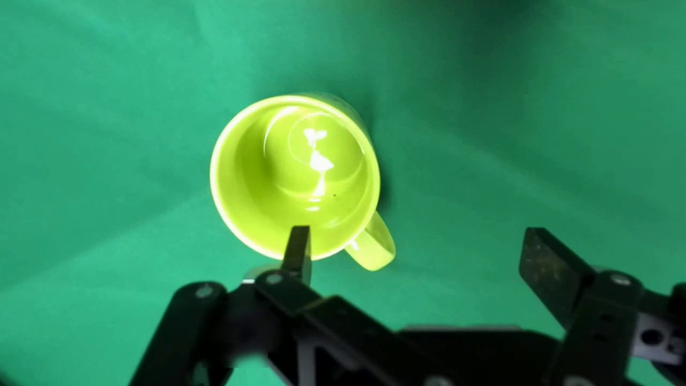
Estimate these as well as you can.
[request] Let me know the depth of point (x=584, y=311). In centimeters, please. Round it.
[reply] Roughly 9 cm from the viewpoint.
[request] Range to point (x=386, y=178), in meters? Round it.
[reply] Point (x=386, y=178) sits about 0.29 m away.
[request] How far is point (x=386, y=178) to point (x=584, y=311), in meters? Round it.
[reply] Roughly 0.20 m in a straight line.
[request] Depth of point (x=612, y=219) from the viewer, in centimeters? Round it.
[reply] Its depth is about 29 cm.
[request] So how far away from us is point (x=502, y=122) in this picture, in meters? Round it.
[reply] Somewhere near 0.28 m.
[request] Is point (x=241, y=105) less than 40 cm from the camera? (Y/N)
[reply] Y.
